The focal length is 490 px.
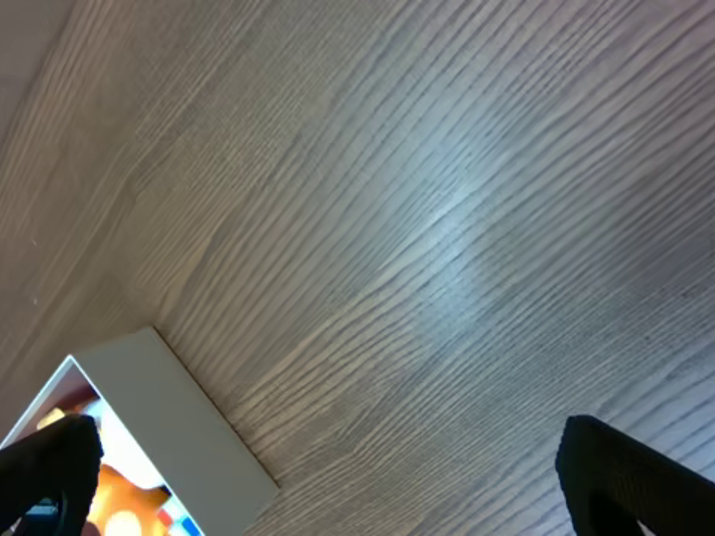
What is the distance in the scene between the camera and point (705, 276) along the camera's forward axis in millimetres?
300

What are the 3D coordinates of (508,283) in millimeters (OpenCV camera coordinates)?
(102, 11, 337)

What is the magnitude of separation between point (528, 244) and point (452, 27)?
0.505ft

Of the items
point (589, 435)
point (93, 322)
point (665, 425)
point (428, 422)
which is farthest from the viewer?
point (93, 322)

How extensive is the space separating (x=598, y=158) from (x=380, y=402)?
0.748 feet

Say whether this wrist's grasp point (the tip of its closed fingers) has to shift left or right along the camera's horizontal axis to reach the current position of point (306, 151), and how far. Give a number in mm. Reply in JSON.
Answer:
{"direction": "left", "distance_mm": 33}

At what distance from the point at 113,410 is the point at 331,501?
0.192 m

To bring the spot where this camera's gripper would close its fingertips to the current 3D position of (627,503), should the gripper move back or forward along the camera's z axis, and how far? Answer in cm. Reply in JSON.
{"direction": "back", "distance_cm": 1.8}

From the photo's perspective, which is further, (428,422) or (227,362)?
(227,362)

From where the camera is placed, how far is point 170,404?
0.395 metres

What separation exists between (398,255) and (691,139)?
0.189 m

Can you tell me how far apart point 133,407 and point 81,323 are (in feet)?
0.533

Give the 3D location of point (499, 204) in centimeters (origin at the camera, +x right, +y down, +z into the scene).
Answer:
(9.5, -4.2, 33.2)

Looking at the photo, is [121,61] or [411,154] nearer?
[411,154]

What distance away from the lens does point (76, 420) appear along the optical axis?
0.281ft

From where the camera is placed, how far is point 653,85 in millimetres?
296

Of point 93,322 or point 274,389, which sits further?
point 93,322

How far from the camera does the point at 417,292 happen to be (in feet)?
1.174

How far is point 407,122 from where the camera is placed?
344 millimetres

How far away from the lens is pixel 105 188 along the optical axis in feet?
1.448

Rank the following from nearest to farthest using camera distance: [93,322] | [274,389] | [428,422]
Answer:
[428,422] → [274,389] → [93,322]

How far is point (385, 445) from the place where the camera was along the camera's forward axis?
38.3 cm

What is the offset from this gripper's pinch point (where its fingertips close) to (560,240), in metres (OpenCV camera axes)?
(0.138, -0.052, 0.228)

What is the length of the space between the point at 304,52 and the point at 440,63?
4.06 inches

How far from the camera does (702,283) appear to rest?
0.989 ft

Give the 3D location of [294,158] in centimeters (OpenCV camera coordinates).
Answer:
(-5.0, -8.6, 37.5)

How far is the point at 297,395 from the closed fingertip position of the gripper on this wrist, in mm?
319
